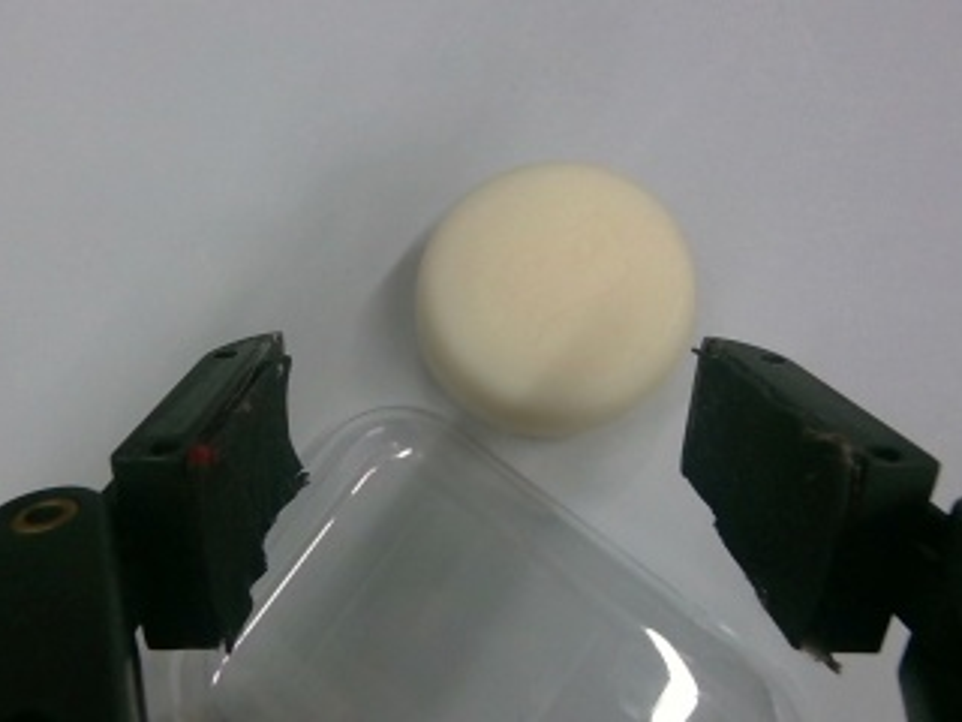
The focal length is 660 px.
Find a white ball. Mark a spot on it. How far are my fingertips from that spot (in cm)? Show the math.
Where the fingertips would meet: at (485, 404), depth: about 11.4 cm
White ball: at (554, 281), depth: about 14.9 cm
Forward = object depth - fingertip depth = 14.9 - 11.4 = 3.5 cm
Right of the fingertips: about 1.9 cm
Down from the fingertips: about -2.6 cm
Total distance = sqrt(forward^2 + right^2 + down^2) = sqrt(3.5^2 + 1.9^2 + (-2.6)^2) = 4.8 cm
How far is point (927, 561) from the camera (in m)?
0.067
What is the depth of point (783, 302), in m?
0.180
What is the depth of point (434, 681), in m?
0.166
